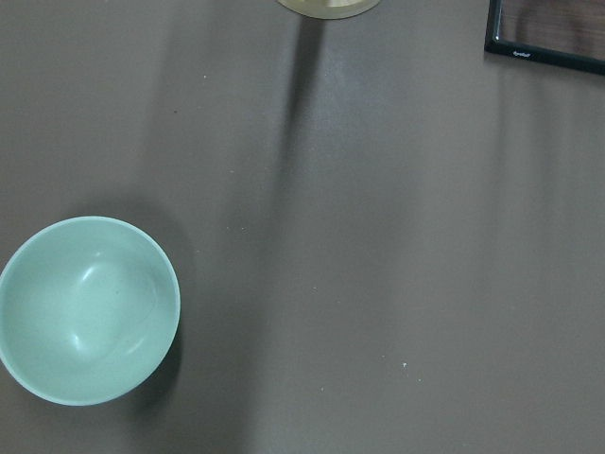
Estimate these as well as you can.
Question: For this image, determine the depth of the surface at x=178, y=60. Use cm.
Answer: 41 cm from the camera.

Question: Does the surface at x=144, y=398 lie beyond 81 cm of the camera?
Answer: no

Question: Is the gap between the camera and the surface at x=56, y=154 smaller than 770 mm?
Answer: yes

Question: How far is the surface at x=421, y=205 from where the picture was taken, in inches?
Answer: Somewhere near 16 in.

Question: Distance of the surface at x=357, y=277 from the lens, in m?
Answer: Looks like 0.39 m.

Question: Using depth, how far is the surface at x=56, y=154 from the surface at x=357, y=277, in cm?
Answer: Around 29 cm.

